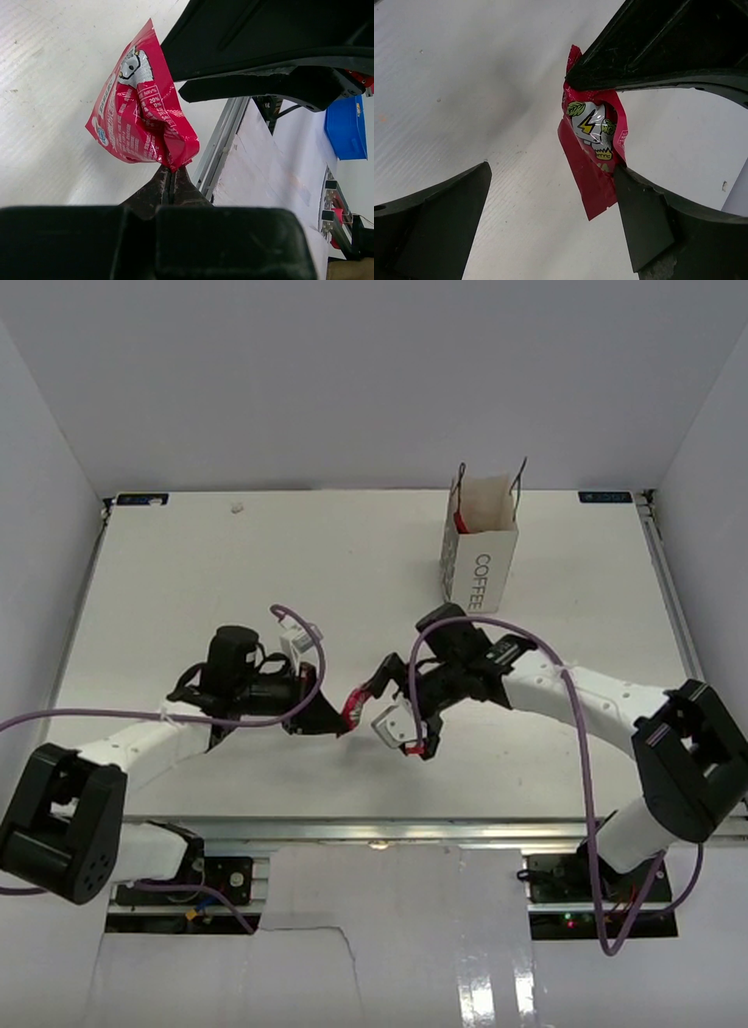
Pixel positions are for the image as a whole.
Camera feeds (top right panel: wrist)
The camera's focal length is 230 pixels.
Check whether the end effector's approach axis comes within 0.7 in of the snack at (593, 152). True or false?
false
